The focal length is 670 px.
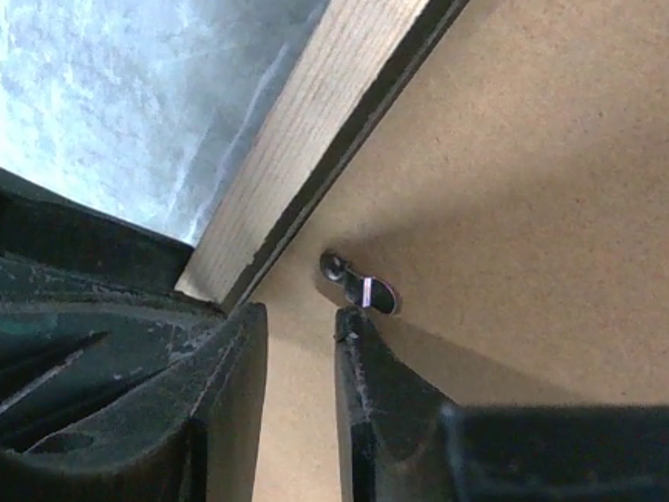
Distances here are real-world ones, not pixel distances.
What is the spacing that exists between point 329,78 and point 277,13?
4.1 cm

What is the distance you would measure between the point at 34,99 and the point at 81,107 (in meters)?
0.038

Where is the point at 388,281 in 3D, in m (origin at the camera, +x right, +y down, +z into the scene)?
(0.011, 0.006, 0.142)

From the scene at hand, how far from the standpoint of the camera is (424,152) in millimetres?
123

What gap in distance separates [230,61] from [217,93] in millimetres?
11

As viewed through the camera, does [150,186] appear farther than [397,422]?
Yes

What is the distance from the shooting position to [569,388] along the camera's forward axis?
0.396ft

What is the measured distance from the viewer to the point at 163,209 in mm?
216

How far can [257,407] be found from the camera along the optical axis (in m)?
0.137

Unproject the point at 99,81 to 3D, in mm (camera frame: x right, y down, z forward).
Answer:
(-76, -55, 215)

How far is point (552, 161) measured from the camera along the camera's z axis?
0.348ft

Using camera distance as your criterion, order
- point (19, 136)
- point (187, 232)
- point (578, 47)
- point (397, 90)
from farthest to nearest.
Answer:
point (19, 136) → point (187, 232) → point (397, 90) → point (578, 47)

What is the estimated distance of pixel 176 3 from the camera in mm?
173

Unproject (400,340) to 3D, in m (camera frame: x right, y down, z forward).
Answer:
(0.014, 0.019, 0.146)

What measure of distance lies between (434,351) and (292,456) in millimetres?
75

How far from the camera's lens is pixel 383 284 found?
0.465 feet

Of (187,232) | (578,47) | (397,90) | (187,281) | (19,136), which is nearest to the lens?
(578,47)

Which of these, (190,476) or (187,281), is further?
(187,281)

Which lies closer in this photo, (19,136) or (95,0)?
(95,0)

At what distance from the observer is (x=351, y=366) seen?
0.341ft

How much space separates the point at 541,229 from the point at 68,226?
11.1cm

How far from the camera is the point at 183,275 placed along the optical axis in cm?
18.0

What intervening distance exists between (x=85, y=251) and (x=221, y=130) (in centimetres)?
4.7
